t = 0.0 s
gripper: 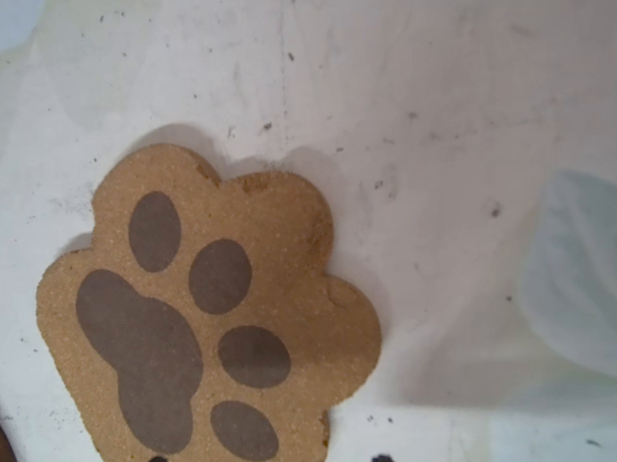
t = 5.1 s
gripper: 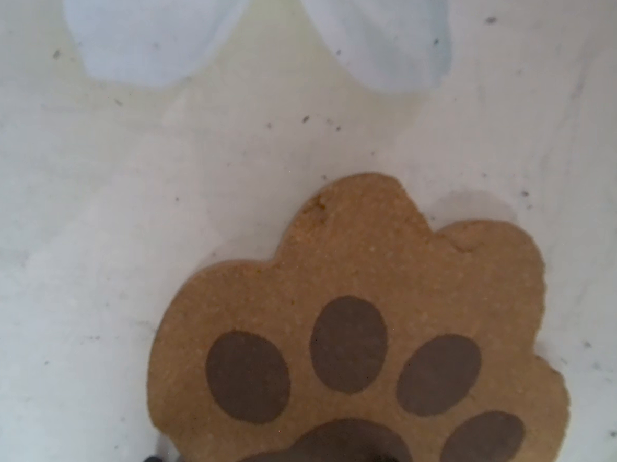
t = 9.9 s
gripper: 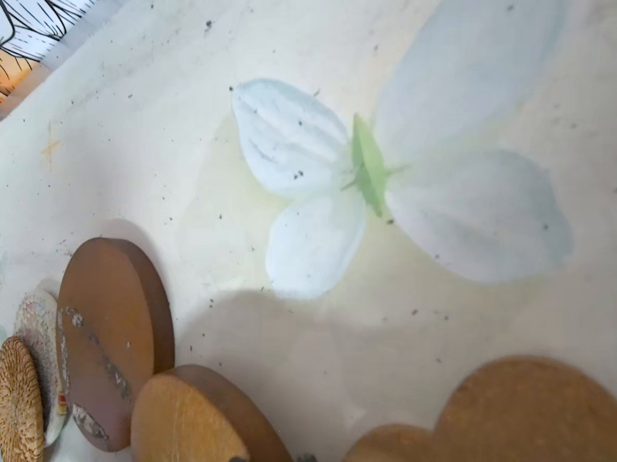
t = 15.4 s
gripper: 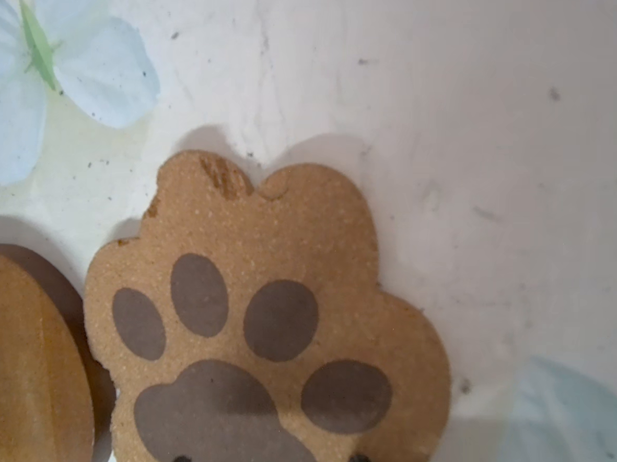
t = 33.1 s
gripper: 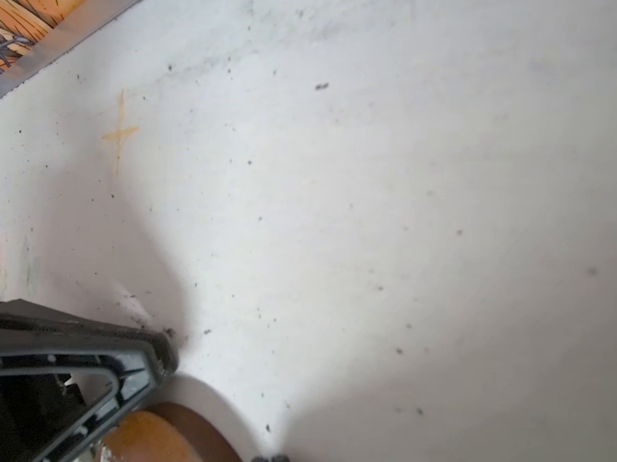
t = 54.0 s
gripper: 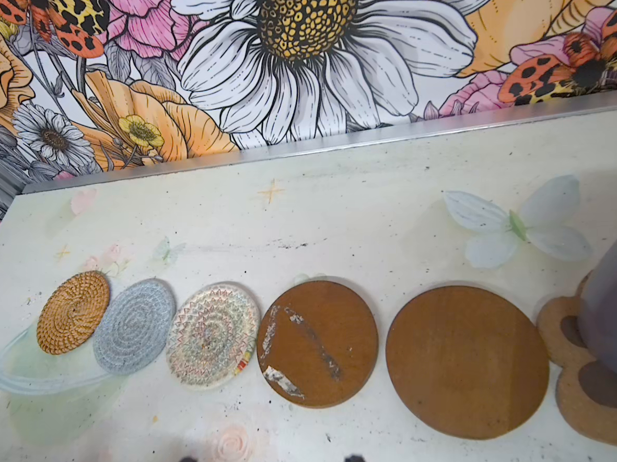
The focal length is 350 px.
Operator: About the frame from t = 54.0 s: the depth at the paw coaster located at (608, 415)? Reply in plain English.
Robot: I'd estimate 240 millimetres.
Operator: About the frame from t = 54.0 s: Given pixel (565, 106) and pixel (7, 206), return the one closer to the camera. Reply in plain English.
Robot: I'd say pixel (565, 106).
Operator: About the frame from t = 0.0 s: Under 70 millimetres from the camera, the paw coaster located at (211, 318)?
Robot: no
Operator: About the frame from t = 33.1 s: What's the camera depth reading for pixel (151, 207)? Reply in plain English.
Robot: Depth: 138 millimetres.
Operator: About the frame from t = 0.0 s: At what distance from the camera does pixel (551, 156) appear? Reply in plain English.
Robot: 99 millimetres from the camera.
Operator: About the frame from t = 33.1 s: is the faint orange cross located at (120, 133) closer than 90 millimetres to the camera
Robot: no
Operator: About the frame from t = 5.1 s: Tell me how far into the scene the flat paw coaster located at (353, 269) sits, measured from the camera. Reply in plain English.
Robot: Approximately 90 millimetres.
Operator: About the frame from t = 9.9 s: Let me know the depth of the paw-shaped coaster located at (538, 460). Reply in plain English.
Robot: Close to 79 millimetres.
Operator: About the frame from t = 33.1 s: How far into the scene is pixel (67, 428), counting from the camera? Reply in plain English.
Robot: The depth is 103 millimetres.
